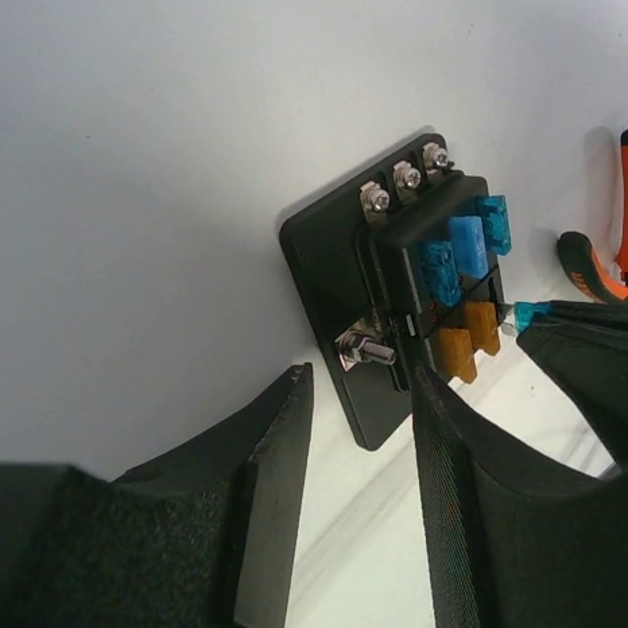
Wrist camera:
Input: Would the tool's pointing direction hit within 40 mm of the small blue fuse at <491, 209>? True or false?
Output: False.
Input: tcp to the small blue fuse at <491, 209> along the approach axis, how far
(in millimetres) Just the number.
Output: 45
